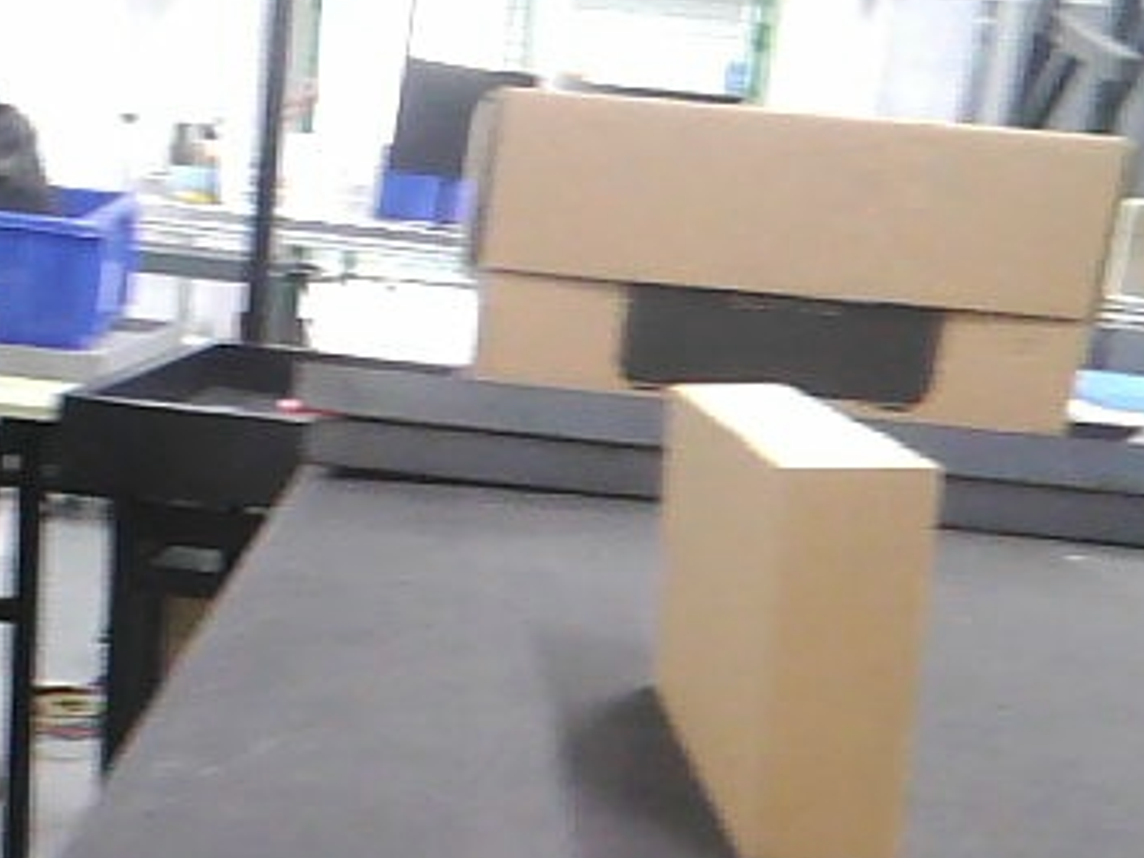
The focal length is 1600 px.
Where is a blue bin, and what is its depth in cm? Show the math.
Position in the image: (53, 274)
Endpoints: (16, 216), (16, 342)
Apparent span = 342 - 216 = 126 px
True span ≈ 14.5 cm
Distance = focal length * true span / apparent span = 1600 * 14.5 / 126 = 184.1 cm
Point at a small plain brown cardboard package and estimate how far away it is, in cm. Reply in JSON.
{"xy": [797, 515], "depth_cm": 53.6}
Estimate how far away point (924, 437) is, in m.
1.209
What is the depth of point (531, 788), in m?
0.656
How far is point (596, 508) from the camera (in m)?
1.237
